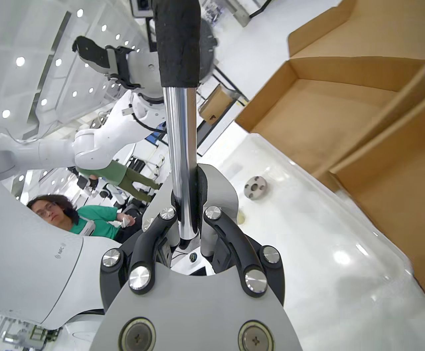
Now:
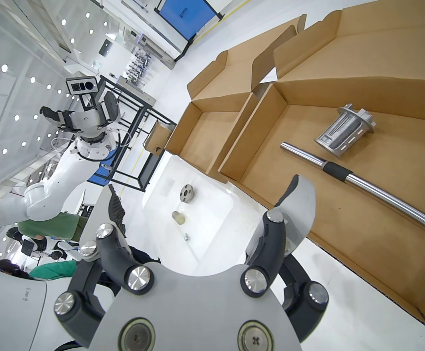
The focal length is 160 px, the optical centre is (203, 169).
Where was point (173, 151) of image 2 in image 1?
[243, 126]
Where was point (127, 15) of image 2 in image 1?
out of view
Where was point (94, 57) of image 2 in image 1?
hidden
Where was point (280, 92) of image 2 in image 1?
out of view
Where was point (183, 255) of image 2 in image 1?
hidden
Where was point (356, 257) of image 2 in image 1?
out of view
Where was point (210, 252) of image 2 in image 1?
hidden
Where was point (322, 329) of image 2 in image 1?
out of view
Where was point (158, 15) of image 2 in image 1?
out of view
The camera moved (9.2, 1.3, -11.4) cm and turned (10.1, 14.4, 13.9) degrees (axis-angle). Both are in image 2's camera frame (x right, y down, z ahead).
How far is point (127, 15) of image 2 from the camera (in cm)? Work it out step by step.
Same point in image 1: out of view, so can't triangulate
Depth by eye ≈ 324.4 cm
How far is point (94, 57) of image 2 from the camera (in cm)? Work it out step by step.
Same point in image 1: hidden, so can't triangulate
Depth by eye ≈ 425.7 cm
